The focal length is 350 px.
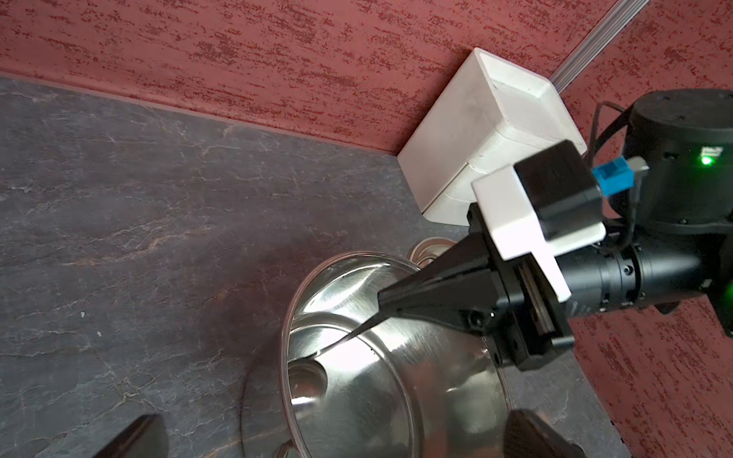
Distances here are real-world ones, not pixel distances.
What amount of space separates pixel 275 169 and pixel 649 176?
0.557m

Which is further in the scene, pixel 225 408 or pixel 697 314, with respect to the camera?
pixel 697 314

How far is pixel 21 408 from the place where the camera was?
30.5 cm

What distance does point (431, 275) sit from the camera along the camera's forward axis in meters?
0.242

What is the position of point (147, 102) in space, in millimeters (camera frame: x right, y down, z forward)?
(-389, -209, 591)

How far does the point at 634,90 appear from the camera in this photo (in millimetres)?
797

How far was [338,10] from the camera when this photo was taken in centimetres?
61.0

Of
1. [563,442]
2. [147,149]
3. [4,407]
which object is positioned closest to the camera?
[563,442]

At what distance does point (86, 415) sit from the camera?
1.075 ft

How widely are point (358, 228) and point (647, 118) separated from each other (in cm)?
49.9

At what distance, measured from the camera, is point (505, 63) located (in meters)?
0.766

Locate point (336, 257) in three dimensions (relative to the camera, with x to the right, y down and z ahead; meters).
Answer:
(-0.034, 0.029, 0.382)

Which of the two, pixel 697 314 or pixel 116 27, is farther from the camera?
pixel 697 314

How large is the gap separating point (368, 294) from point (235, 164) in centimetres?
33.0

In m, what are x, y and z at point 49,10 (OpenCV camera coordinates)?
(-0.460, -0.297, 0.469)

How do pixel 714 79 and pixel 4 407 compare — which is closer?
pixel 4 407

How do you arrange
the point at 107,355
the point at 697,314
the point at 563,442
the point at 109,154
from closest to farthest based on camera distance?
the point at 563,442 < the point at 107,355 < the point at 109,154 < the point at 697,314

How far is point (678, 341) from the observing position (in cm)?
71.7

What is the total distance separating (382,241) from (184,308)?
0.375 metres

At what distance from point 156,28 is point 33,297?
1.351 ft

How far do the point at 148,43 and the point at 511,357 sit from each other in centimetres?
65.5

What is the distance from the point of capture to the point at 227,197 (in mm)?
563

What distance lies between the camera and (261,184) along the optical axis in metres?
0.617
